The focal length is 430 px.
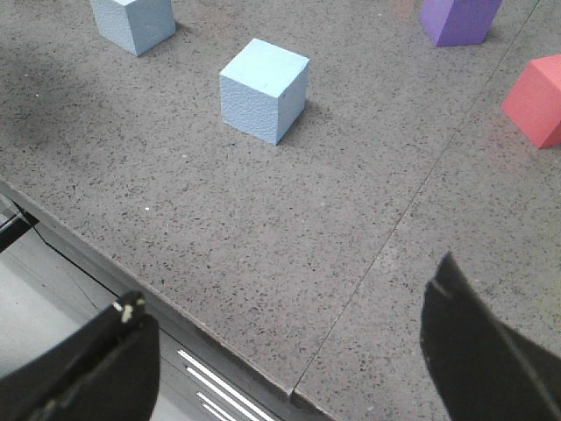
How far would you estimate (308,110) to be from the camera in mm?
440

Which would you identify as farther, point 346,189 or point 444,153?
point 444,153

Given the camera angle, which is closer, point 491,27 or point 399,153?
point 399,153

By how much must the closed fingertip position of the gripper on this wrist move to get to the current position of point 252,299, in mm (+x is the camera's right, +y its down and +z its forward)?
(-21, 42, 204)

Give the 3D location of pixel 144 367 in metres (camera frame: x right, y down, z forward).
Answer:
(-0.033, 0.041, 0.107)

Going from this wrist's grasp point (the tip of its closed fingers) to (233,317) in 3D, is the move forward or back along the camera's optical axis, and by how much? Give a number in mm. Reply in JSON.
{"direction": "forward", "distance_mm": 195}

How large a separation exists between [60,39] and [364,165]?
14.20 inches

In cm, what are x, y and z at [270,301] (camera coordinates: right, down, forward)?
(-0.5, 7.5, 32.1)

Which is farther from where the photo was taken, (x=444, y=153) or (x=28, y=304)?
(x=28, y=304)

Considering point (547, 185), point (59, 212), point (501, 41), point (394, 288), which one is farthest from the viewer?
point (501, 41)

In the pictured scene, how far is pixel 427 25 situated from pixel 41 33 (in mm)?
447

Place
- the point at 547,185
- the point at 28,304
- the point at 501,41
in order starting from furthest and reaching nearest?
the point at 28,304
the point at 501,41
the point at 547,185

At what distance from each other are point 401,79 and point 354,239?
0.218 meters

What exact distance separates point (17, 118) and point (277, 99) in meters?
0.249

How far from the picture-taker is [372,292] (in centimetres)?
32.9

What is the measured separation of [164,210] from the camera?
1.186 feet

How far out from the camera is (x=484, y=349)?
0.083 meters

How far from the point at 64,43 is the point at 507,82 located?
0.491 meters

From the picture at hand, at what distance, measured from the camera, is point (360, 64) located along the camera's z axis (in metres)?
0.488

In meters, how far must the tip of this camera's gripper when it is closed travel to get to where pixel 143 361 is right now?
0.038

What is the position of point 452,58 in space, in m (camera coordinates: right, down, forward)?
(0.203, -0.164, 0.504)

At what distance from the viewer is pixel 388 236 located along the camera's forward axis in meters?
0.359

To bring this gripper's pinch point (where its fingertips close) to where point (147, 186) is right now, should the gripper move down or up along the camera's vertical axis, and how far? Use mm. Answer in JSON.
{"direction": "up", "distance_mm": 44}

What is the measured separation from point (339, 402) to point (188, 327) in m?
0.119

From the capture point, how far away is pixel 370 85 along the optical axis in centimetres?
46.8

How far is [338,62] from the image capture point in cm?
48.7

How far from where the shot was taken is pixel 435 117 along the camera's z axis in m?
0.444
